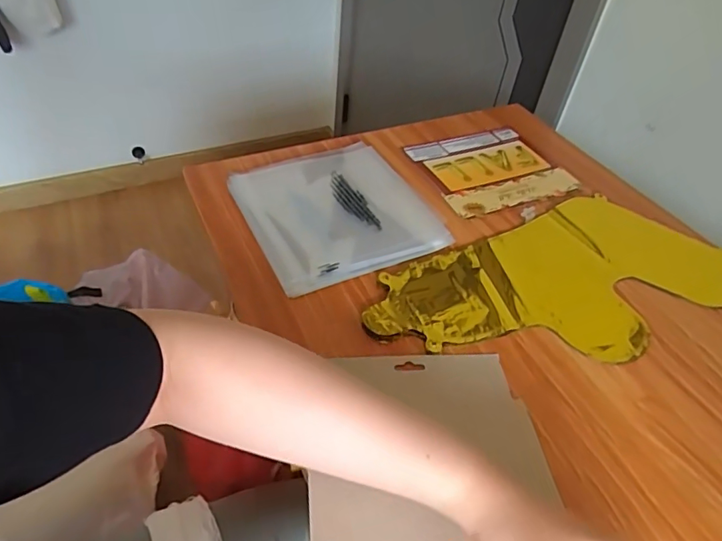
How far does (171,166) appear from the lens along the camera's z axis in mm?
1797

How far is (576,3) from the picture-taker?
926mm

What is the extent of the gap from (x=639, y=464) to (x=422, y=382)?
18.4 centimetres

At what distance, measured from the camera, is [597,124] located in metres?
1.018

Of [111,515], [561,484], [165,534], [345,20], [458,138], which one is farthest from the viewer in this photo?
[345,20]

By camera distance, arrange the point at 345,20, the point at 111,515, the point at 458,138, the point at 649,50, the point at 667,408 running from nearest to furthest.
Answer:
1. the point at 667,408
2. the point at 111,515
3. the point at 458,138
4. the point at 649,50
5. the point at 345,20

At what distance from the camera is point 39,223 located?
176.3 centimetres

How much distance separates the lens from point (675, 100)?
0.966m

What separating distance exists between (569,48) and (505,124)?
28.8 centimetres

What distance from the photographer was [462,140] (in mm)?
754

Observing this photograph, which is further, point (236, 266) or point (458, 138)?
point (458, 138)

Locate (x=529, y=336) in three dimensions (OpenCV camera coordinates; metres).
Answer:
(0.164, 0.065, 0.515)

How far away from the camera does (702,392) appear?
0.478 metres

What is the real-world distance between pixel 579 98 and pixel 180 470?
41.31 inches

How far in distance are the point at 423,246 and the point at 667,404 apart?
0.275m

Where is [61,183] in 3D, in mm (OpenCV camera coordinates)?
(-1044, -303, 1738)

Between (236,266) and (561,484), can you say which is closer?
(561,484)

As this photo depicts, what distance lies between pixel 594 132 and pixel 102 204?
1.574 metres

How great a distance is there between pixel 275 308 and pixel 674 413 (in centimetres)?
37.6

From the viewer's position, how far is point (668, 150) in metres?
1.015

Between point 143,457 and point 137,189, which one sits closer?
point 143,457

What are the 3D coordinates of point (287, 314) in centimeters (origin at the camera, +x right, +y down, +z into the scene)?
(-7.6, 4.5, 52.1)

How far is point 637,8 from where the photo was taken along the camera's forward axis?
0.860 m
